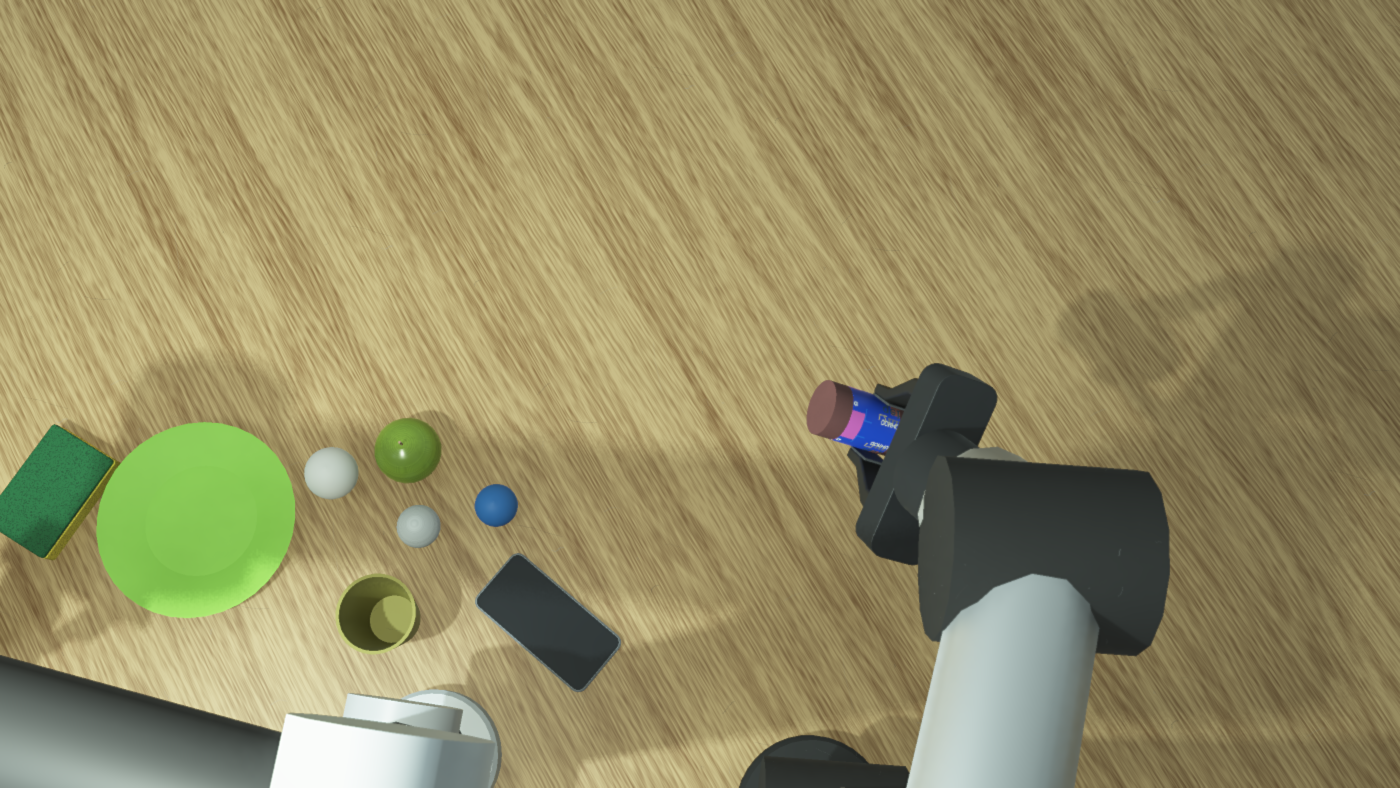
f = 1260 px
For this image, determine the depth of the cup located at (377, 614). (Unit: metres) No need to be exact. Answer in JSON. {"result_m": 1.2}
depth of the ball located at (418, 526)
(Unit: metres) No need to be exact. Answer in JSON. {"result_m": 1.2}
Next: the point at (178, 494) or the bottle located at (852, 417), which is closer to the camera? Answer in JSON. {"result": "bottle located at (852, 417)"}
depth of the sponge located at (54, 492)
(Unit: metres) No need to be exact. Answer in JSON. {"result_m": 1.2}
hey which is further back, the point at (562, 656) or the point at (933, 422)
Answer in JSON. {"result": "point at (562, 656)"}
